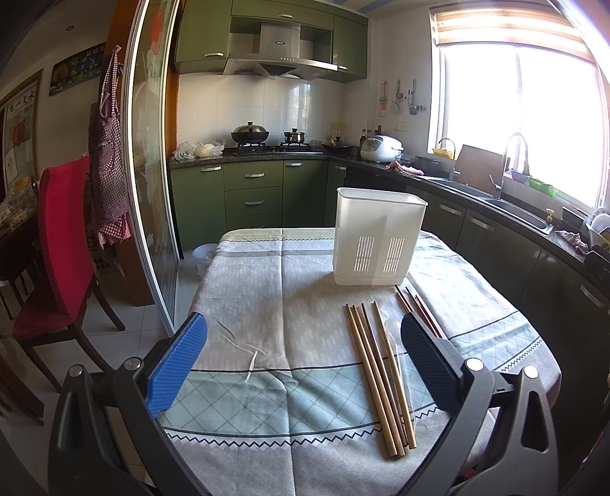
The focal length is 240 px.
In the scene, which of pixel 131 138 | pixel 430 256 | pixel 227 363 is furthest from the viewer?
pixel 131 138

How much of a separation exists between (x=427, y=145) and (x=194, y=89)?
2.10 m

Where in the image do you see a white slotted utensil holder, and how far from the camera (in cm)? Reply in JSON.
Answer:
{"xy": [377, 238], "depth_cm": 36.1}

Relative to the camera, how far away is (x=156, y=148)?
1.10 meters

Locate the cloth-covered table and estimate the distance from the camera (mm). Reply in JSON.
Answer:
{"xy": [267, 305], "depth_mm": 354}

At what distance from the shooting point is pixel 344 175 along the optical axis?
5.684ft

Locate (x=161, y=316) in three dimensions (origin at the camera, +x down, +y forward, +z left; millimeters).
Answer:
(316, 932, 670)

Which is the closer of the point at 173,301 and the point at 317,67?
the point at 173,301

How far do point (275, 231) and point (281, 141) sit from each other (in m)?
1.92

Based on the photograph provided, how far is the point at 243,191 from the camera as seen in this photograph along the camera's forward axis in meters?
1.75

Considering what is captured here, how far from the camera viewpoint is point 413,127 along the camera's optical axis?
159.8 centimetres

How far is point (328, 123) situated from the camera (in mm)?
2289

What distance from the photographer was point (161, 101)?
1.09 m

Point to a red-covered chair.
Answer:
(63,248)

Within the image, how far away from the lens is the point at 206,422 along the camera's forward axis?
6.97 inches

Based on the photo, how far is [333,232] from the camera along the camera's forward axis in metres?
0.61

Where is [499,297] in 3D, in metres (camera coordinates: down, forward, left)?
(0.102, 0.363, -0.421)

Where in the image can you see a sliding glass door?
(152, 153)

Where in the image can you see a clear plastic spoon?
(396, 343)

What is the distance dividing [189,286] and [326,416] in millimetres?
1535

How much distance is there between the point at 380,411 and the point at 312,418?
0.07 metres
